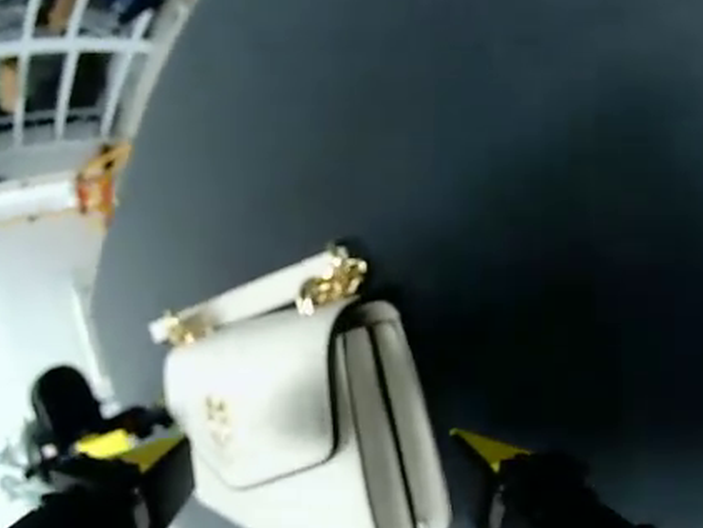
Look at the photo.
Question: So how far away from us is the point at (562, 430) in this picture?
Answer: ~4.5 in

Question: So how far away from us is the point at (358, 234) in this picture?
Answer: ~6.7 in

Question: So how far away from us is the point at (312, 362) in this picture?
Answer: ~4.8 in

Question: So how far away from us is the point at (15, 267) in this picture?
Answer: ~70.8 in

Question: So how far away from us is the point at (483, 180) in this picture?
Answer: ~5.1 in

